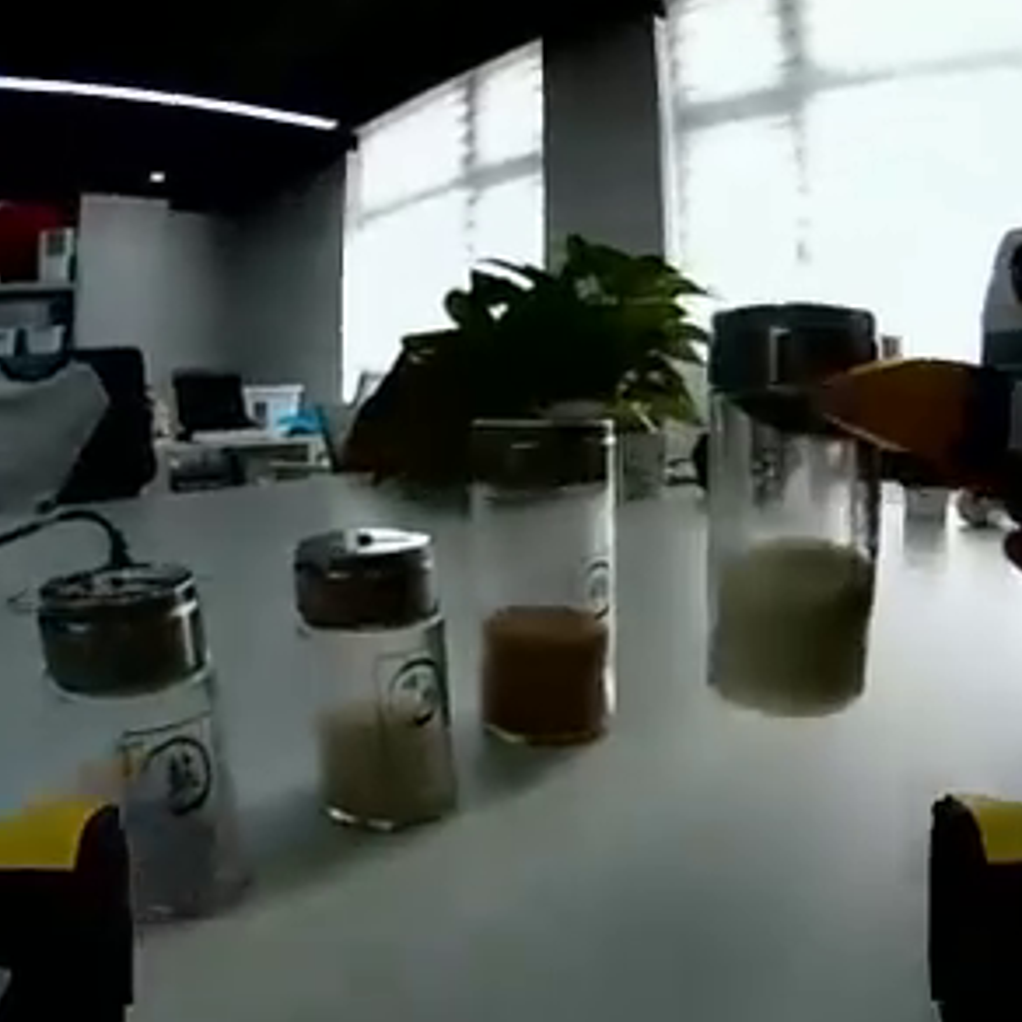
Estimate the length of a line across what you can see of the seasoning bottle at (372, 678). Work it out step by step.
True span ≈ 3.7 cm
Opposite edges: (318, 686), (443, 669)
Span in the image = √((443 − 318)² + (686 − 669)²) = 126 px
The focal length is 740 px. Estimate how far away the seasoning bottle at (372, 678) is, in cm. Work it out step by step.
Distance from the camera = focal length × true span ÷ span in the image = 740 × 3.7 ÷ 126 = 21.7 cm
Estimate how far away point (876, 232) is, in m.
2.13
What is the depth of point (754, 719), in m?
0.28
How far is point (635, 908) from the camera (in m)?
0.17
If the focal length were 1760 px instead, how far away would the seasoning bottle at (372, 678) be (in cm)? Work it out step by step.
Distance from the camera = focal length × true span ÷ span in the image = 1760 × 3.7 ÷ 126 = 51.7 cm
